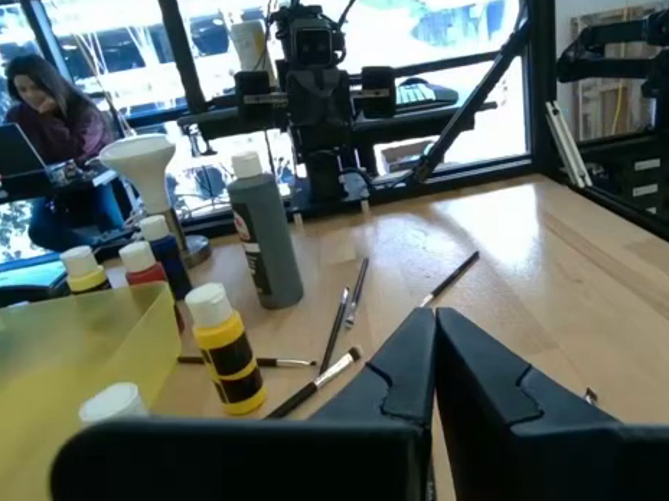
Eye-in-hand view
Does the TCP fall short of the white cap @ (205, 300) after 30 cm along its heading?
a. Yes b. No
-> b
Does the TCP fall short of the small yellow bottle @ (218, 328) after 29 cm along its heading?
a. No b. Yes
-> a
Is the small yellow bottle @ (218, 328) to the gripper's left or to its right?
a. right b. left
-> b
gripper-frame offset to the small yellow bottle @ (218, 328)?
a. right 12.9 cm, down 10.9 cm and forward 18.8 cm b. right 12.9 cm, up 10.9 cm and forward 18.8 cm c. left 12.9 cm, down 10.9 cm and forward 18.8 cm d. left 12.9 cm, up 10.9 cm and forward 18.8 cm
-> c
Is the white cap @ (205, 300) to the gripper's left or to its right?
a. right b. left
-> b
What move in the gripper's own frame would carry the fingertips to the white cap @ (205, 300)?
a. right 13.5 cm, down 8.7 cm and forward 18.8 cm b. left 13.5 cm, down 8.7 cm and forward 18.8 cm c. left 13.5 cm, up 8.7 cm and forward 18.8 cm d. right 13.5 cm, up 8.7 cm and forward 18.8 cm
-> b
